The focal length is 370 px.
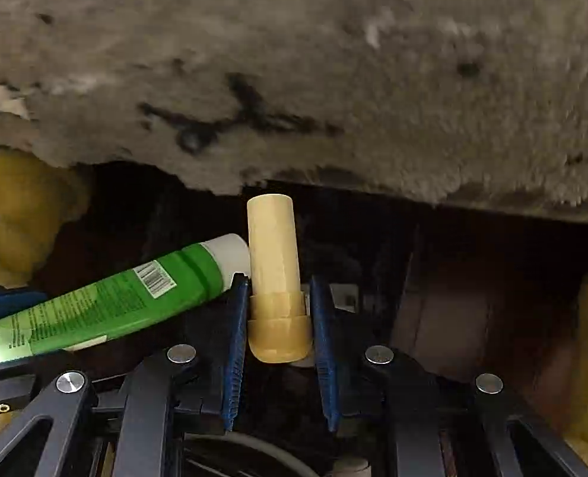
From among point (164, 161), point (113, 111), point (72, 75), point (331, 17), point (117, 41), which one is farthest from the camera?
point (164, 161)

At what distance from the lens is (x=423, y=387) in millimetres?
73

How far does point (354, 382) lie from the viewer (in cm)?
8.0

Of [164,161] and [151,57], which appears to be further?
[164,161]

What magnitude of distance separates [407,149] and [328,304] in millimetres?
72

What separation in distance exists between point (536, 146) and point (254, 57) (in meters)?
0.108

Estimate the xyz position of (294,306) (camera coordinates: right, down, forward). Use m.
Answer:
(0.000, 0.022, 0.115)

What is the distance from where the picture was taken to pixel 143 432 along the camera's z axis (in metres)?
0.058

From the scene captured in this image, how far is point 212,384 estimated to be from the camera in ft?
0.254

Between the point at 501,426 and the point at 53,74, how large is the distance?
215 mm

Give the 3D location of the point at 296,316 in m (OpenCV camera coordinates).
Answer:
(0.001, 0.025, 0.113)

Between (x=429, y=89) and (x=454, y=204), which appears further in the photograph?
(x=454, y=204)

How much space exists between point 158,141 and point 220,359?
14.8 centimetres

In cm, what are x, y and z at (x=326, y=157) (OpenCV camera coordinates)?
(1.5, -3.8, 16.9)

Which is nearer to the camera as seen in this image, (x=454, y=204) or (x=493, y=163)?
(x=493, y=163)

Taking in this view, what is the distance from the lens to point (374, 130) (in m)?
0.135

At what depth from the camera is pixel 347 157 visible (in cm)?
16.2

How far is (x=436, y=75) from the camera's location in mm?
96

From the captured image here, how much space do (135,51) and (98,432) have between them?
128 mm

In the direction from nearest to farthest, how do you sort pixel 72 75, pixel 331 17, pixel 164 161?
pixel 331 17 < pixel 72 75 < pixel 164 161

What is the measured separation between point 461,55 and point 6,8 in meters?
0.175

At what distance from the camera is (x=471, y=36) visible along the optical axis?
77mm

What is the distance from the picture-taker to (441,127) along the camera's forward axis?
0.393 ft
